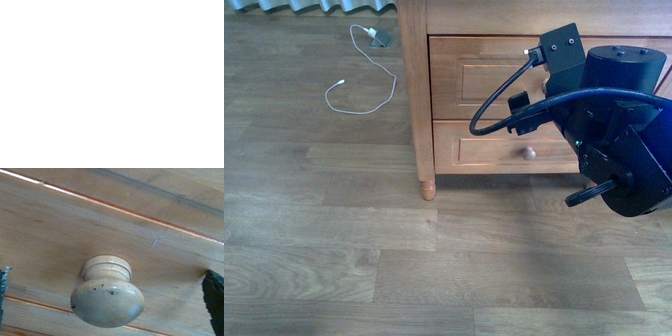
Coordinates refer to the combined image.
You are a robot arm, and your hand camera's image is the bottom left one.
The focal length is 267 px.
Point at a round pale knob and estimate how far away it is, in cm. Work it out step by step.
Pixel: (107, 301)
Edge pixels: (88, 260), (118, 326)
Size in pixels = sqrt((118 - 88)**2 + (326 - 260)**2) = 72 px
Real size ~ 2.5 cm
Distance = focal length * real size / size in pixels = 267 * 2.5 / 72 = 9.3 cm
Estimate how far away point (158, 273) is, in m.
0.103
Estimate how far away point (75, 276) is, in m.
0.108
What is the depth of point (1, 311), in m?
0.094
